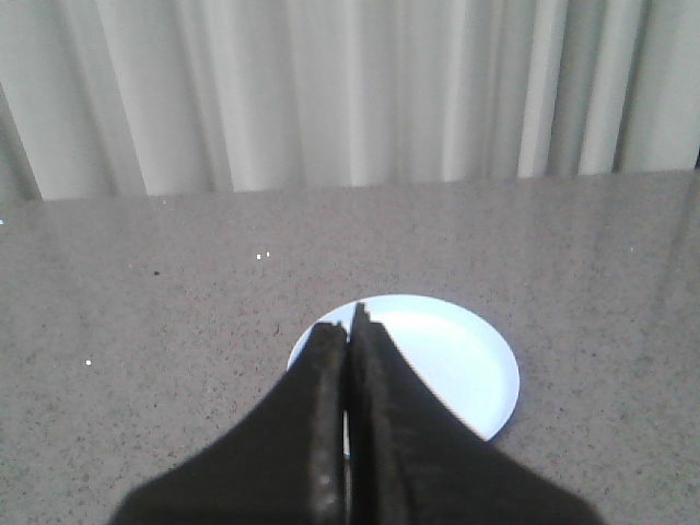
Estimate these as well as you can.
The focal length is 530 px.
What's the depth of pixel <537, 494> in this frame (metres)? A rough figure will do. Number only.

0.06

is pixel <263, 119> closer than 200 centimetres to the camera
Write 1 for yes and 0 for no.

1

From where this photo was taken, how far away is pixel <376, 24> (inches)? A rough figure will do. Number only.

26

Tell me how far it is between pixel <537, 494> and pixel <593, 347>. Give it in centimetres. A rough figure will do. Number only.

45

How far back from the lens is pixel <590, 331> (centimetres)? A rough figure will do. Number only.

48

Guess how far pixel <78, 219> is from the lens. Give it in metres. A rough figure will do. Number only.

0.74

